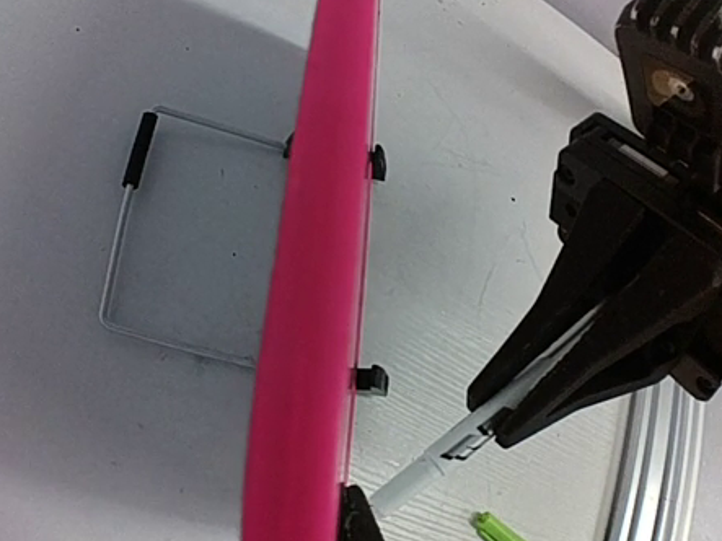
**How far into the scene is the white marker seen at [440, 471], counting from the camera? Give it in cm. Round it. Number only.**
15

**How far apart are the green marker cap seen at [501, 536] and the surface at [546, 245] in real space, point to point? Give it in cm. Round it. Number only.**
24

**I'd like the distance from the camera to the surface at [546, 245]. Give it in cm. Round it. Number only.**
45

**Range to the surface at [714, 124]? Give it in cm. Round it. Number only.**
11

